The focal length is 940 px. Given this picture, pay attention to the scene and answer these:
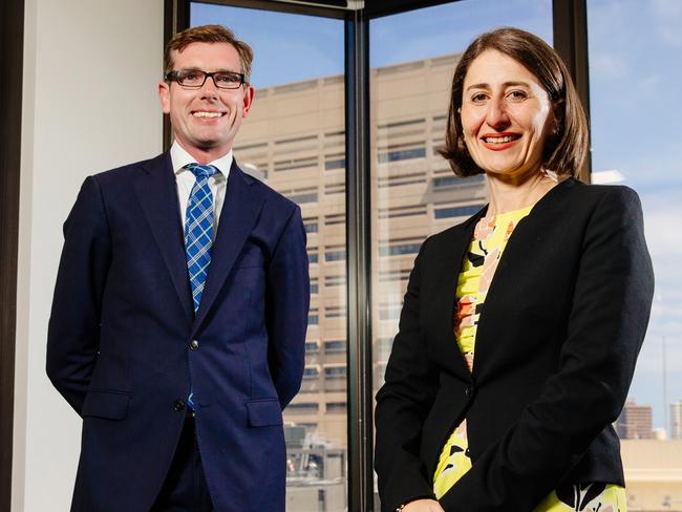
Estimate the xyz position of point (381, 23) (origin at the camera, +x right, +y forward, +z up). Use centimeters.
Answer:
(20, 464, 115)

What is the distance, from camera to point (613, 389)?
1.41 metres

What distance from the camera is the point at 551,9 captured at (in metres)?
4.23

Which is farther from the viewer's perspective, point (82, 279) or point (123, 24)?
point (123, 24)

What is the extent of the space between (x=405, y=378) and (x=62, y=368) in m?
0.83

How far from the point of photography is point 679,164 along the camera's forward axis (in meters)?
3.89

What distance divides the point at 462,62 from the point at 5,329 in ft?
7.95

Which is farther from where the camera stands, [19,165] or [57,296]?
[19,165]

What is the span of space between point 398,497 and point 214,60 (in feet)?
3.78

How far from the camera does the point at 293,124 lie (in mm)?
4551

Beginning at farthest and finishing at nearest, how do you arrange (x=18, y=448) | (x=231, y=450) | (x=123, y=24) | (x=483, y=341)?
1. (x=123, y=24)
2. (x=18, y=448)
3. (x=231, y=450)
4. (x=483, y=341)

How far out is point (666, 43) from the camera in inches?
156

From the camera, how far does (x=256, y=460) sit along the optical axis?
2.03 m

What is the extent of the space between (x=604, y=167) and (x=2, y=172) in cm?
247

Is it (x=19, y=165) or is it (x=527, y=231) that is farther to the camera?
(x=19, y=165)

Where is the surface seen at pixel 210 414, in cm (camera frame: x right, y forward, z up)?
(-27, 196, -33)

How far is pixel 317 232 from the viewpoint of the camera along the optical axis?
4.53 metres

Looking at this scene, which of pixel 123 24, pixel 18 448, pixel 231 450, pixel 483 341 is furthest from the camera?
pixel 123 24

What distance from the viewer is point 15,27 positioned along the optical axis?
12.1 feet

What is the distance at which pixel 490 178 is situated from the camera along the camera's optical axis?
1728 mm

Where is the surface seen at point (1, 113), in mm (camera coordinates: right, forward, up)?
(-1316, 3633, 551)

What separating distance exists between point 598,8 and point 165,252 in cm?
279

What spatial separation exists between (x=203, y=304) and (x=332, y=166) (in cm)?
263
